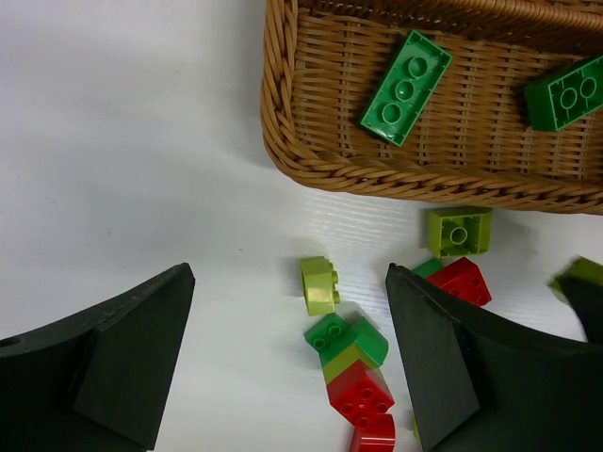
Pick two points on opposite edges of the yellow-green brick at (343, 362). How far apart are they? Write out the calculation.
Actual span ≈ 3.5 cm
Opposite edges: (322, 369), (368, 355)
Apparent span = √((368 − 322)² + (369 − 355)²) = 48 px
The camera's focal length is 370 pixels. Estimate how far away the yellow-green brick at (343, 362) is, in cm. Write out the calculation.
Distance = focal length × actual span / apparent span = 370 × 3.5 / 48 = 27.0 cm
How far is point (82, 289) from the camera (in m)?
0.268
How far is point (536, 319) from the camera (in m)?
0.318
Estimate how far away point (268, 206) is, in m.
0.265
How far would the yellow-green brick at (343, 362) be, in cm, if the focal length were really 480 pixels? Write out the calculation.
Distance = focal length × actual span / apparent span = 480 × 3.5 / 48 = 35.0 cm
